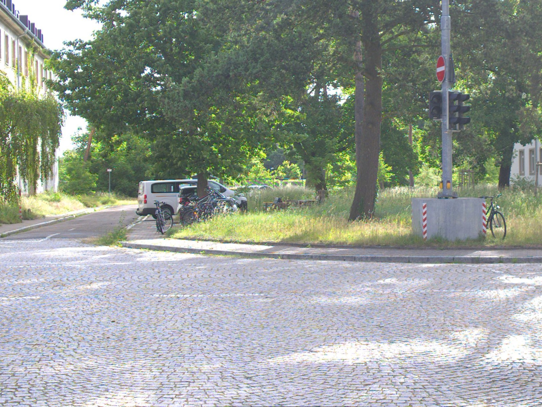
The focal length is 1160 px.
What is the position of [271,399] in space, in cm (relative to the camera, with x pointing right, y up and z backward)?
(0, -136, -815)

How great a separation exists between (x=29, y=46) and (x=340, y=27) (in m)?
50.3

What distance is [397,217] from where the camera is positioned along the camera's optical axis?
3340cm

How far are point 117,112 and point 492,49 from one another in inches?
627

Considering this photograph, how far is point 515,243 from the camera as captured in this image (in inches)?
990

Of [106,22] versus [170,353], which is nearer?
[170,353]

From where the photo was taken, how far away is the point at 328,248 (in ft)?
87.2

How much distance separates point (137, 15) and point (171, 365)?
35657 mm

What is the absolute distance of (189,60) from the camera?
4393 cm

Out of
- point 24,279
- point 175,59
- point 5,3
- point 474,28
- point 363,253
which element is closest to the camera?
point 24,279

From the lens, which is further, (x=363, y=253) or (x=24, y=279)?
(x=363, y=253)

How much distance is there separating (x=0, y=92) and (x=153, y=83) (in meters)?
14.0

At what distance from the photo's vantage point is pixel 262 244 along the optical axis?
92.5 ft

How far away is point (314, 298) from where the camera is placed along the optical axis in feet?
50.7

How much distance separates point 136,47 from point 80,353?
33.3 m

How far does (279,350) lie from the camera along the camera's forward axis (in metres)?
10.6

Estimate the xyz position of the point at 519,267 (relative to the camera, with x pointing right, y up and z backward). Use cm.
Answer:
(444, -114, -2068)

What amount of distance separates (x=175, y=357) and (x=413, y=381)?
2.26 meters

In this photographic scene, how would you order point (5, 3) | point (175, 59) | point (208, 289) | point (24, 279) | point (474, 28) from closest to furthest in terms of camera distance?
point (208, 289) < point (24, 279) < point (474, 28) < point (175, 59) < point (5, 3)

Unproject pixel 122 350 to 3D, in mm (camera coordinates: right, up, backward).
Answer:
(-1353, -1326, -10567)

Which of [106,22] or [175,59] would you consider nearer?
[175,59]

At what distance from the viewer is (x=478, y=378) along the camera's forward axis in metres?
9.10

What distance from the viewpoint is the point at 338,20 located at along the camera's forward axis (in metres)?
31.6
